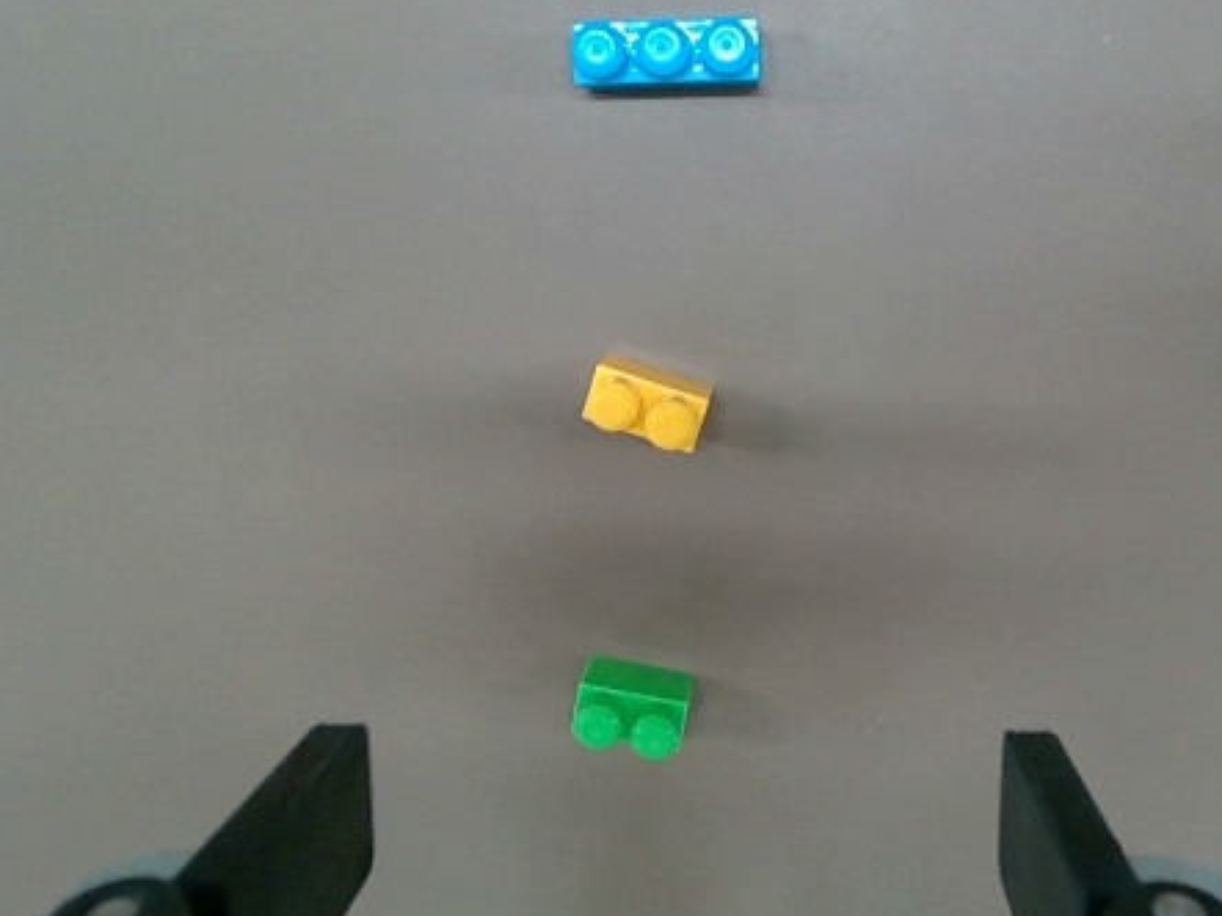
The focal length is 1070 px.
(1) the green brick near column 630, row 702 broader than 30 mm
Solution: Yes.
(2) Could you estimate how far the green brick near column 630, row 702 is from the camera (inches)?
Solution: 23.5 in.
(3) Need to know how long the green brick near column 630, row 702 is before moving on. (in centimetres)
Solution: 6.1 cm.
